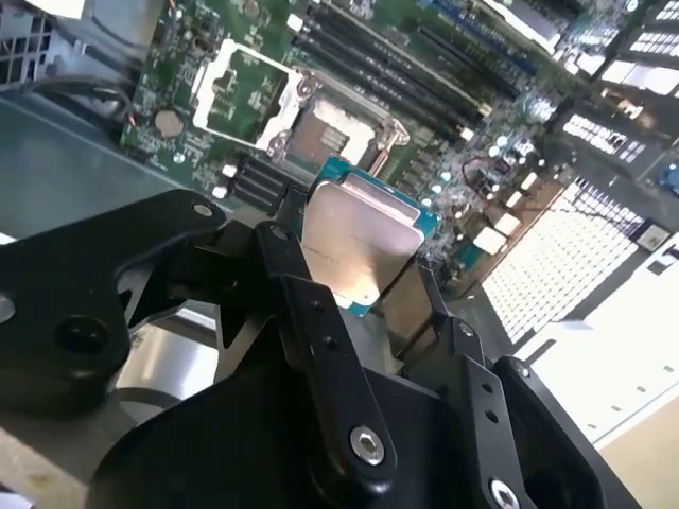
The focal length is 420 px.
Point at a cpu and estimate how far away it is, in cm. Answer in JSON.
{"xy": [360, 243], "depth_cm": 14.0}
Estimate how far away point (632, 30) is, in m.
0.290
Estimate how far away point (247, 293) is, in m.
0.101
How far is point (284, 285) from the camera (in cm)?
8.8
